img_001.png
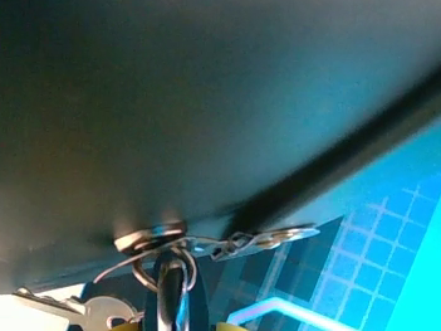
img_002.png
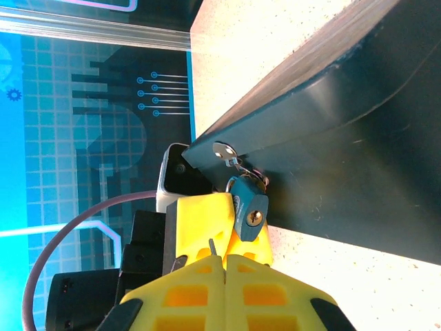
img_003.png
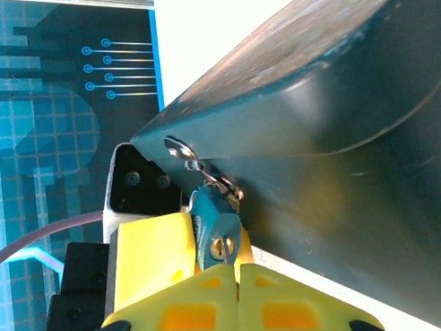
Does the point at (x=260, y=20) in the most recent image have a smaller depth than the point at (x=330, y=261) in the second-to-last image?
No

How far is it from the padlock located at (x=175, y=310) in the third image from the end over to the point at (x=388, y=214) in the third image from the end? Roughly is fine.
~671 millimetres

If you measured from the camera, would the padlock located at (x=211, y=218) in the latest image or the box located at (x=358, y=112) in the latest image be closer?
The box

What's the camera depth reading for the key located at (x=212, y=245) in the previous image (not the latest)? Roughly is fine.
~129 millimetres

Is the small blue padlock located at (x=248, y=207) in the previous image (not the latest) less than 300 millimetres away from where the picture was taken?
Yes

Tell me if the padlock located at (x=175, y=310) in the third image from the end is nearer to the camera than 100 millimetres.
Yes

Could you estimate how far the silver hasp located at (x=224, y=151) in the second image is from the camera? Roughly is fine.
~131 millimetres

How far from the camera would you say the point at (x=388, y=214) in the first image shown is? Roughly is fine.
~704 millimetres

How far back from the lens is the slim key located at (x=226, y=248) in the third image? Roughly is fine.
~115 millimetres

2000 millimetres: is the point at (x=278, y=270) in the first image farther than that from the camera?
No

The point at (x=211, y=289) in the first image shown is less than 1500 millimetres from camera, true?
Yes

